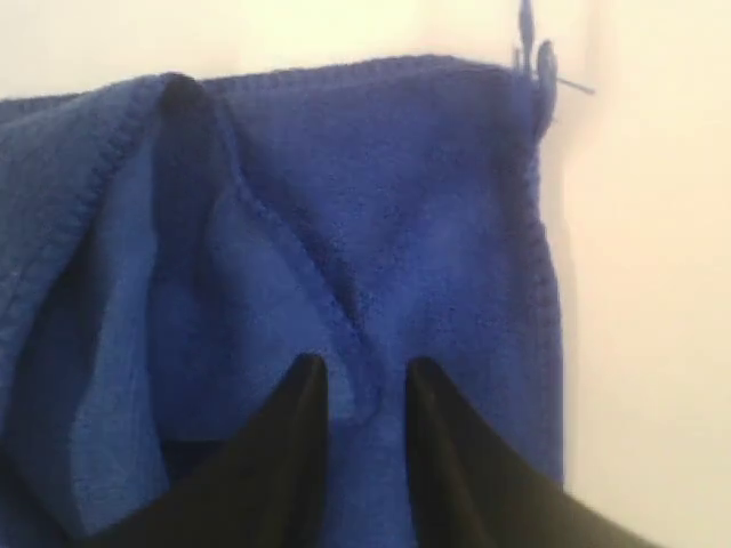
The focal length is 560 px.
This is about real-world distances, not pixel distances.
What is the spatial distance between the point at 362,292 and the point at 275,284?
22 mm

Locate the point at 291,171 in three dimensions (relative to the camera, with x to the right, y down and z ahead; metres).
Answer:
(-0.020, -0.021, 0.153)

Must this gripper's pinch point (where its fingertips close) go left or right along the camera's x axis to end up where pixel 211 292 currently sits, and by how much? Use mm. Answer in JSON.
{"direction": "left", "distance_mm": 40}

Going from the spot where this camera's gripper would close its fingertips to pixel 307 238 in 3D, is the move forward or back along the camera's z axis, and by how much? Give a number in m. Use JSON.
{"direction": "forward", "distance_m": 0.028}

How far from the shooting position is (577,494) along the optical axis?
0.442 feet

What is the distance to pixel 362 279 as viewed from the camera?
143 millimetres

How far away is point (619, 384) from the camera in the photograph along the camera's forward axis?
134 millimetres

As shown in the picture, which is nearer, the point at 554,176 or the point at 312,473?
the point at 312,473

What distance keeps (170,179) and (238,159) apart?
1.9cm

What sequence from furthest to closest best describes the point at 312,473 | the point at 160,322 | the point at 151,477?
the point at 160,322, the point at 151,477, the point at 312,473

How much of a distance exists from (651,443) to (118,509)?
121 millimetres

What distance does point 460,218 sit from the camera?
141 millimetres

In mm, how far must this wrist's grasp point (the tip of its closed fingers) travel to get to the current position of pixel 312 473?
24

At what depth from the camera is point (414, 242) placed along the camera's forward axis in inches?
5.62

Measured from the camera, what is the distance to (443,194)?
144 mm

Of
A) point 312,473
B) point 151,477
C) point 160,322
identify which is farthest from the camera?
point 160,322

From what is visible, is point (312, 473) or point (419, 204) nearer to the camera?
point (312, 473)

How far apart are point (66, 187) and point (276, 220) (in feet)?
0.164

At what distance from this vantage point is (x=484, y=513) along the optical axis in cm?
6.5

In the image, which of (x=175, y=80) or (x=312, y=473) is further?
(x=175, y=80)

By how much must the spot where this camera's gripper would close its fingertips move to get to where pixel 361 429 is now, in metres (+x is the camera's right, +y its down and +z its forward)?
(0.000, 0.012, 0.017)

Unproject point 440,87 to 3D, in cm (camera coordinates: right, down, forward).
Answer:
(2.0, -4.2, 14.5)

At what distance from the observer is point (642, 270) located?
0.134 m

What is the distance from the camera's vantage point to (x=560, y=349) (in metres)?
0.133

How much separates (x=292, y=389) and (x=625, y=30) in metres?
0.117

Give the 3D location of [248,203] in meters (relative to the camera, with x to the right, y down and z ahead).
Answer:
(-0.031, -0.012, 0.149)

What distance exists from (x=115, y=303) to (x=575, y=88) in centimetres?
12.2
